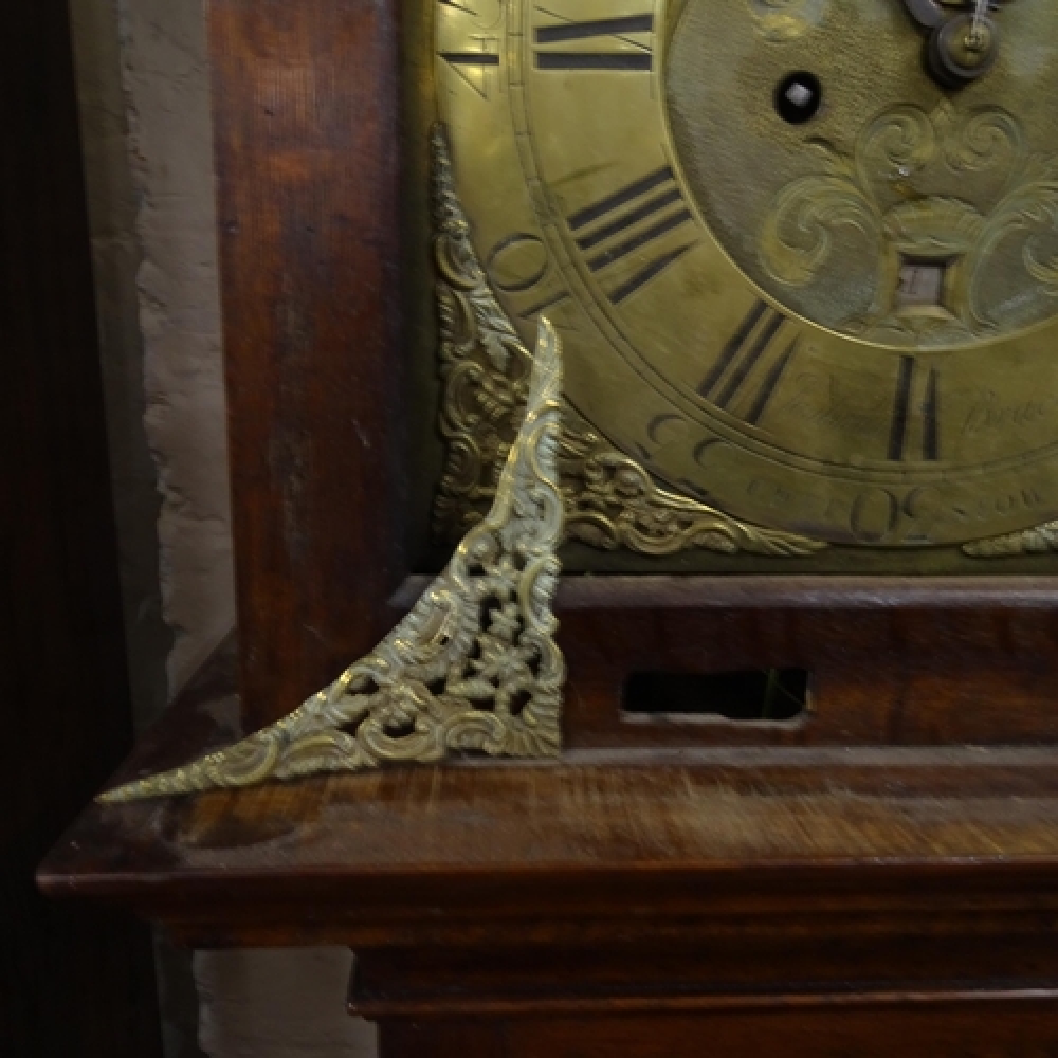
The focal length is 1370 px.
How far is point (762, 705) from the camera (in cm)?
40.4
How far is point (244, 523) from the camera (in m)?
0.344
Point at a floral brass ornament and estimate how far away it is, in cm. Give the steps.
Location: (439, 644)
Edge pixels: (125, 800), (561, 500)
Size in pixels = sqrt((561 - 125)^2 + (800 - 500)^2) = 529 px
Actual size ≈ 13.3 cm
Distance = focal length * actual size / size in pixels = 1370 * 13.3 / 529 = 34.4 cm
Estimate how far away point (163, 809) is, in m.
0.339
